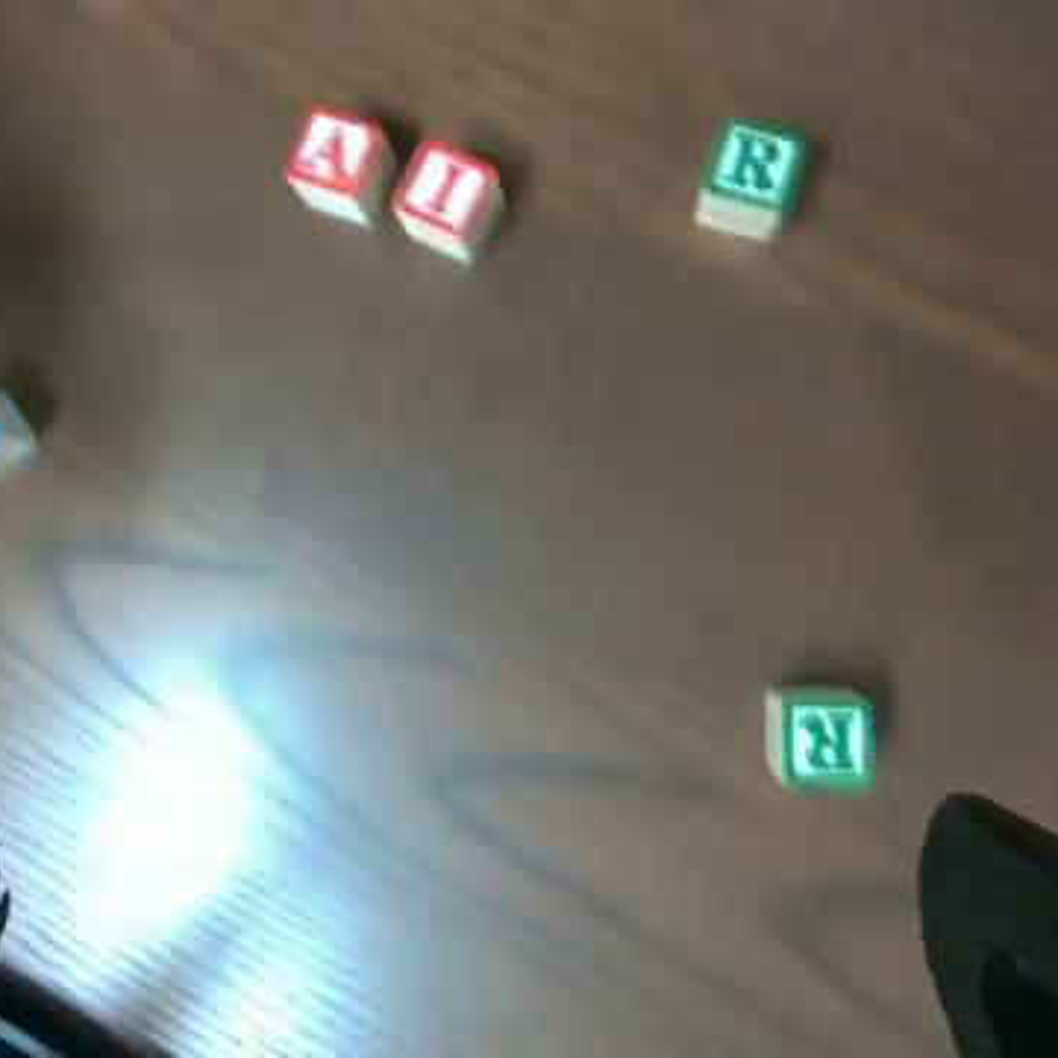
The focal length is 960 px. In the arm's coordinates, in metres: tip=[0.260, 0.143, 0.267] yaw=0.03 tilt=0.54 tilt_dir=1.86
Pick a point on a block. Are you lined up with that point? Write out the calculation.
Block: at (756, 166)
Spot straight below the gripper: (559, 677)
Offset right in the picture ≈ 0.073 m
Offset up in the picture ≈ 0.184 m
Picture right, in the arm's axes = (cos(yaw), sin(yaw)) = (cos(0.03), sin(0.03)) = (1.000, 0.030)
Picture up, in the arm's axes = (-sin(yaw), cos(yaw)) = (-0.030, 1.000)
Move = offset right × picture right + offset up × picture up = 0.073 × (1.000, 0.030) + 0.184 × (-0.030, 1.000) = (0.067, 0.186) m
Goal = tip + move = (0.260, 0.143) + (0.067, 0.186) = (0.327, 0.329) m
Length of the move = √(0.067² + 0.186²) = 0.198 m
Lined up (within 0.02 m)? 0.198 ≥ 0.02, so no
